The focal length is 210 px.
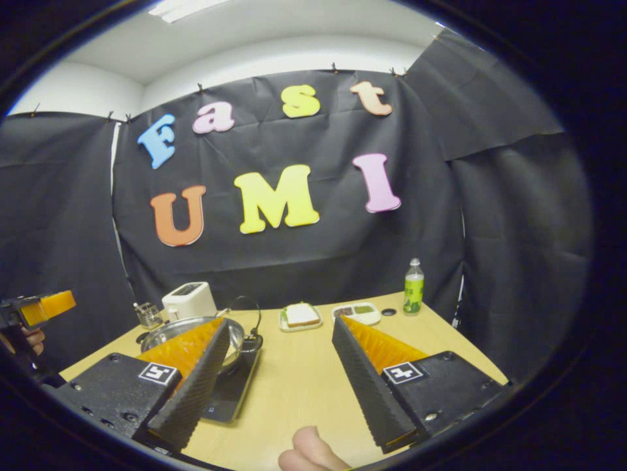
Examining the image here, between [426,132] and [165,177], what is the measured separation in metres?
1.40

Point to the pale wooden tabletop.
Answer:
[303, 379]

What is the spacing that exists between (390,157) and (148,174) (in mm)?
1229

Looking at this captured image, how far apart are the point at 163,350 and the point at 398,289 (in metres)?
1.04

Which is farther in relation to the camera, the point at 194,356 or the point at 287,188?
the point at 287,188

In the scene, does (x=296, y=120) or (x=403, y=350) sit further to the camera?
(x=296, y=120)

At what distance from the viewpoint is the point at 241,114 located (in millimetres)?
901

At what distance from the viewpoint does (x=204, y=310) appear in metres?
0.68

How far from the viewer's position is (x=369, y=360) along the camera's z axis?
3.40 inches

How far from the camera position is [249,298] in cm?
92.0

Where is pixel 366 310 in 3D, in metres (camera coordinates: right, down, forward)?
(0.196, 0.297, 0.693)

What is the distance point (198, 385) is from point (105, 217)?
1226 mm

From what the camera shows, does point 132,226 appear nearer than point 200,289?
No

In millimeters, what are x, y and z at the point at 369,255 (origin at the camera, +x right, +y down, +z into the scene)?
(260, 102, 946)

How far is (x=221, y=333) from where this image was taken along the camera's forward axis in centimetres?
11.5

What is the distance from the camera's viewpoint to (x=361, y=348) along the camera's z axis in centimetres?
9.7

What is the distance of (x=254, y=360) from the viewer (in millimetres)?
422

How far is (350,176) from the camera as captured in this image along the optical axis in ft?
3.04

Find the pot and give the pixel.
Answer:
[176,332]
